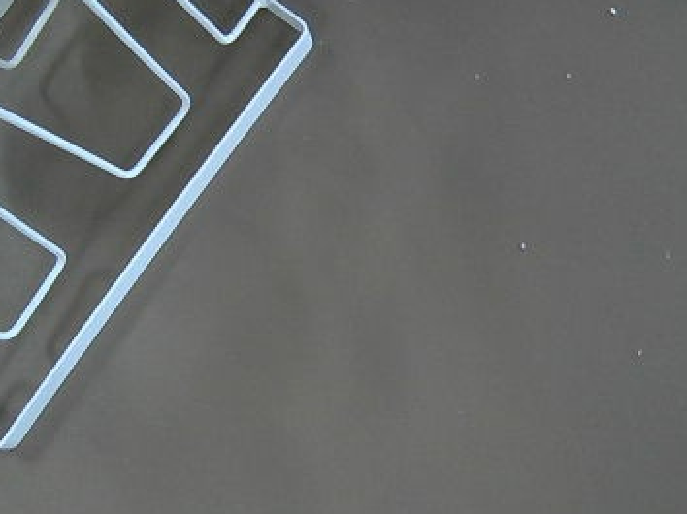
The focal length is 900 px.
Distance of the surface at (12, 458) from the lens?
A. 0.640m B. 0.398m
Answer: B
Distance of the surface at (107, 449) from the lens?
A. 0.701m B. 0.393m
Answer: B
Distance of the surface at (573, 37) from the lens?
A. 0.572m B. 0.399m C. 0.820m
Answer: B
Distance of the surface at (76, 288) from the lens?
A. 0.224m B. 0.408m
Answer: B
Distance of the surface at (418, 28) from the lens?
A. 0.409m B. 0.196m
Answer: A
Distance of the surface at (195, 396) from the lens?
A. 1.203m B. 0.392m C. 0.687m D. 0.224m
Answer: B
